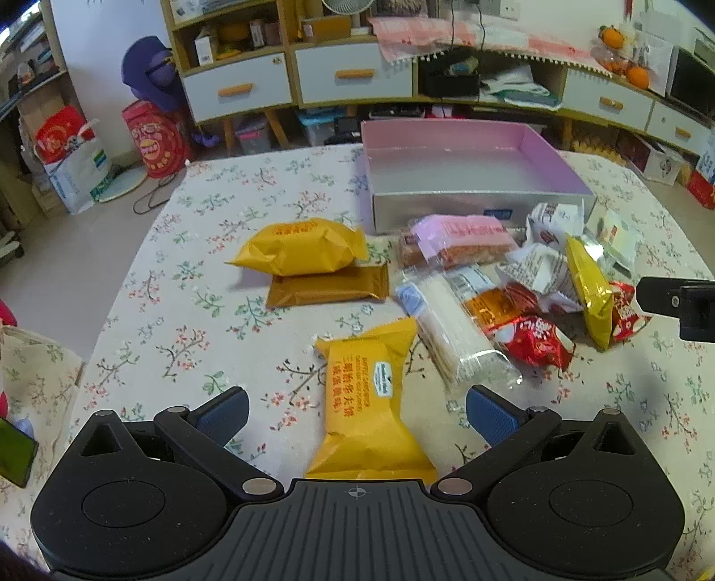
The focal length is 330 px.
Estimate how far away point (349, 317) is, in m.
0.271
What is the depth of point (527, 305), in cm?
23.3
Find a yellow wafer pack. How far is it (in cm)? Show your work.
Position in the image: (316, 245)
Edges: (237, 253), (365, 240)
Size in the image = √((365 − 237)² + (253 − 240)²) = 129 px
True size ≈ 10.9 cm
Distance from the camera = focal length × true size / size in the image = 330 × 10.9 / 129 = 27.9 cm
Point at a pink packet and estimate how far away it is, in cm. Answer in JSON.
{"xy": [450, 241], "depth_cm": 25.4}
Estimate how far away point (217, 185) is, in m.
0.422
